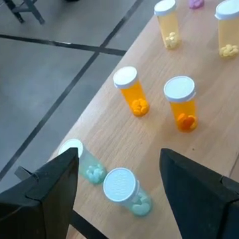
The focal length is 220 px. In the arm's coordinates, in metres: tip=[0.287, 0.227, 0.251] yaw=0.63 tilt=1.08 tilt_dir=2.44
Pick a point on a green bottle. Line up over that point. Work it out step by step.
Green bottle: pixel (87, 166)
Where the gripper would land: (168, 215)
Error right in the image ≈ -0.063 m
Error up in the image ≈ 0.045 m
Image right, in the arm's axes = (cos(yaw), sin(yaw)) = (cos(0.63), sin(0.63)) = (0.808, 0.589)
Image up, in the arm's axes = (-sin(yaw), cos(yaw)) = (-0.589, 0.808)
Move = error right × image right + error up × image up = -0.063 × (0.808, 0.589) + 0.045 × (-0.589, 0.808) = (-0.077, -0.001) m
Target = tip + move = (0.287, 0.227) + (-0.077, -0.001) = (0.210, 0.226) m
Length of the move = √((-0.077)² + (-0.001)²) = 0.077 m
Already lined up (within 0.02 m)? 0.077 ≥ 0.02, so no
